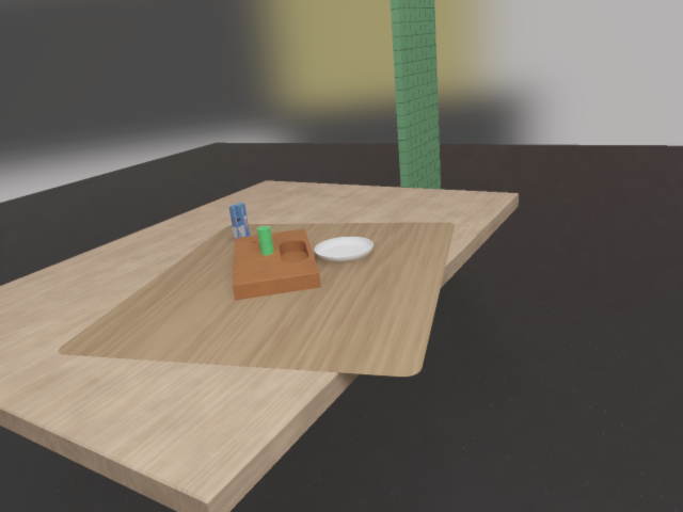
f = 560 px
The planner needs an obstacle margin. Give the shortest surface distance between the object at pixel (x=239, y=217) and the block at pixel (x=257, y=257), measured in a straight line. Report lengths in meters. 0.04
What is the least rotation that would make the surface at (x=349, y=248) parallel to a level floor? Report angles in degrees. 3
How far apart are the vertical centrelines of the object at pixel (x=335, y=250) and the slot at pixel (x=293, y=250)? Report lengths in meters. 0.08
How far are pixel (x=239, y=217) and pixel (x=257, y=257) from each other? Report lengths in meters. 0.16
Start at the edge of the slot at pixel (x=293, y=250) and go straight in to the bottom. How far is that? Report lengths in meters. 0.02
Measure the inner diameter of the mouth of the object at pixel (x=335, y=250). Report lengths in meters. 0.09
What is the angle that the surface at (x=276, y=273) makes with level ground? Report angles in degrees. 1
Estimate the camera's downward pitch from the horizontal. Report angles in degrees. 21
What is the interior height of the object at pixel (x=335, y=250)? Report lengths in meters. 0.01
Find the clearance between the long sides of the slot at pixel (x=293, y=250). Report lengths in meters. 0.04
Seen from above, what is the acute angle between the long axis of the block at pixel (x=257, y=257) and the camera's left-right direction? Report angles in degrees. 81
